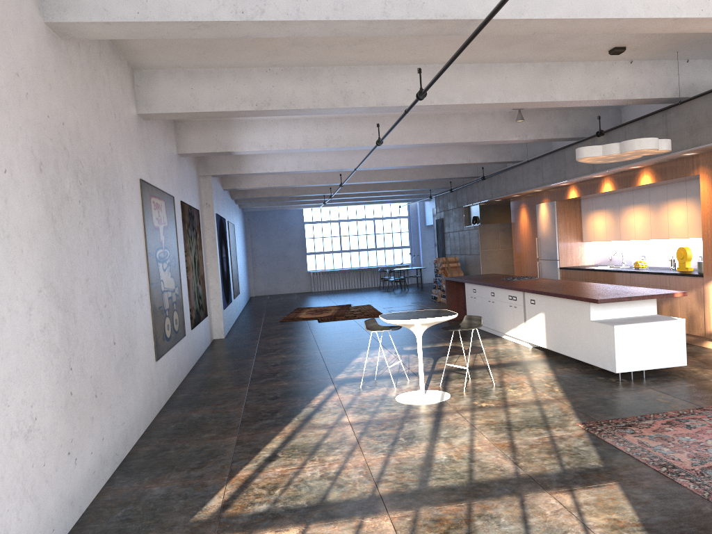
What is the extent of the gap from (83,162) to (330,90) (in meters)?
3.39

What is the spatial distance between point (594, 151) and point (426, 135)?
150 inches

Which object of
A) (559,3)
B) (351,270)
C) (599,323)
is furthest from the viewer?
(351,270)

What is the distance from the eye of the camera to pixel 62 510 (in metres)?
3.98

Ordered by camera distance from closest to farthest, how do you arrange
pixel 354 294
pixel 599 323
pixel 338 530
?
pixel 338 530 < pixel 599 323 < pixel 354 294

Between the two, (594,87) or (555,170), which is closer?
(594,87)

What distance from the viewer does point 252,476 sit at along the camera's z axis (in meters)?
4.85

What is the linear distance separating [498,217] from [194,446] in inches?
492

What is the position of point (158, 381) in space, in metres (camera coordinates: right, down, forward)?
(-2.62, 1.18, 7.21)

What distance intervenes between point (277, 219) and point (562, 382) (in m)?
20.3

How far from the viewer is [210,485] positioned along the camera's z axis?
4.72 m

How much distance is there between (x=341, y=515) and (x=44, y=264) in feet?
8.31

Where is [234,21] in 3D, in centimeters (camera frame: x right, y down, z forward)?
(-109, -191, 455)

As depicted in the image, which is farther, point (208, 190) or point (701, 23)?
point (208, 190)

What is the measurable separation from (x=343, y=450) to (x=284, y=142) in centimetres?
638

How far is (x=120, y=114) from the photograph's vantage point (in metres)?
6.36

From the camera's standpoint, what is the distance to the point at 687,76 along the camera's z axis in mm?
8301

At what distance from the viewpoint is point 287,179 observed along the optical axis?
52.6 feet

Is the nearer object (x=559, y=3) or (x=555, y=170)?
(x=559, y=3)

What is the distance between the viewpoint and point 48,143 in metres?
4.23

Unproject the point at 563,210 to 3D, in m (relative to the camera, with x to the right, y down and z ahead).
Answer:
(3.81, -1.47, 12.94)

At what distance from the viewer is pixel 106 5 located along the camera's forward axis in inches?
173

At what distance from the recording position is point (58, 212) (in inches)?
170
